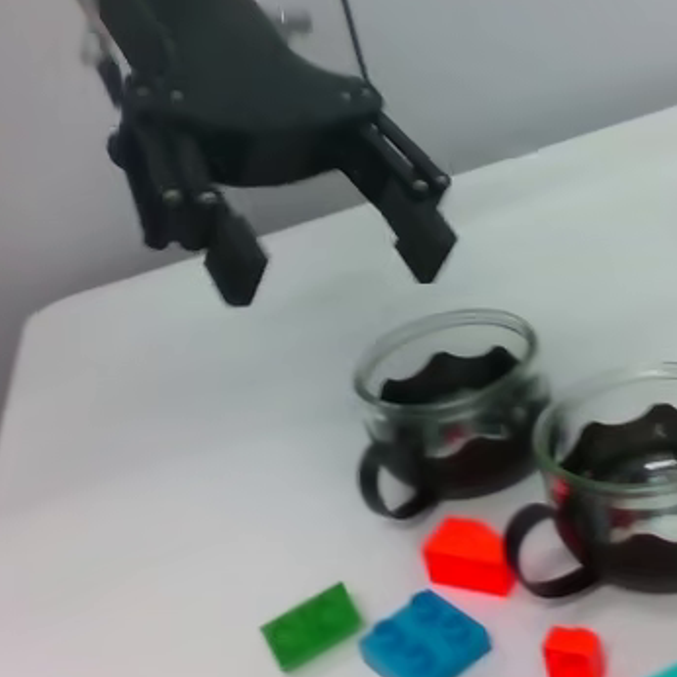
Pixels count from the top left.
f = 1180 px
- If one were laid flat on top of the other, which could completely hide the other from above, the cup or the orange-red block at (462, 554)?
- the cup
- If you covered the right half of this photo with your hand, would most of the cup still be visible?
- no
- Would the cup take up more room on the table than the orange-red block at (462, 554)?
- yes
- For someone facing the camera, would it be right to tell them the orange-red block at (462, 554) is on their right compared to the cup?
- yes
